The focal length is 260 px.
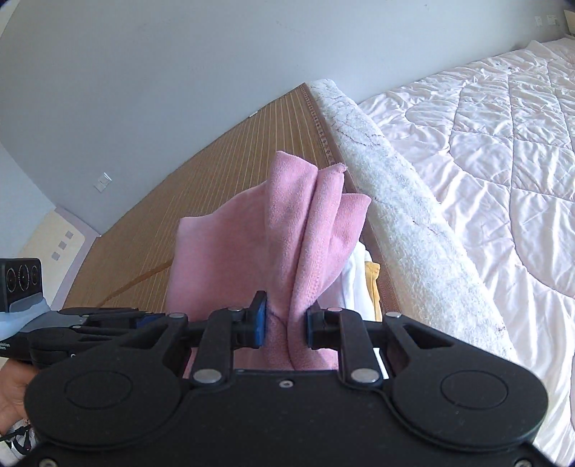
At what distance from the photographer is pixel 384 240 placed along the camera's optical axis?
0.347 metres

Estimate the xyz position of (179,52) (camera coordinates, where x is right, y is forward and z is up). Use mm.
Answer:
(-522, 1034, 923)

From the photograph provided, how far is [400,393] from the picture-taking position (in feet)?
0.156

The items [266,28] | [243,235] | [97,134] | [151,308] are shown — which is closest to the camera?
[243,235]

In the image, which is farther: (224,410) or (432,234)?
(432,234)

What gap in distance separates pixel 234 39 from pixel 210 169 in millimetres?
674

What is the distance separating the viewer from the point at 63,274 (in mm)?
1452

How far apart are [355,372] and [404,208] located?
364mm

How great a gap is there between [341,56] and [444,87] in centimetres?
52.9

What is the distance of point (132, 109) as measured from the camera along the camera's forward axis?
121.2cm

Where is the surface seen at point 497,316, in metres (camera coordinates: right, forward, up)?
(0.246, 0.228, -0.091)

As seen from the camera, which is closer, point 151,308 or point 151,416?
point 151,416

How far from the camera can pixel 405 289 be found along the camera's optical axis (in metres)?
0.287

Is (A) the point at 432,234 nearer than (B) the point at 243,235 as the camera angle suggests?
No

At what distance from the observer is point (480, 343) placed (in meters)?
0.207

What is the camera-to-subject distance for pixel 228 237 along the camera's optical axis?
0.594ft

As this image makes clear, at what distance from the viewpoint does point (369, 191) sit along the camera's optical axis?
1.390 ft

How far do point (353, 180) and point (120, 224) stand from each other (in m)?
1.569

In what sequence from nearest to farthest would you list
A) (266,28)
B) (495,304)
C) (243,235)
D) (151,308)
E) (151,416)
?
(151,416) → (243,235) → (495,304) → (151,308) → (266,28)

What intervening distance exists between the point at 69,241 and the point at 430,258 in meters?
2.226

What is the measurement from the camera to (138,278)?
2.485 feet

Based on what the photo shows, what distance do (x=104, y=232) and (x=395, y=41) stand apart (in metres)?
2.377

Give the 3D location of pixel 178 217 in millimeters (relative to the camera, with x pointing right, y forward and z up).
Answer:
(-368, 887, 71)
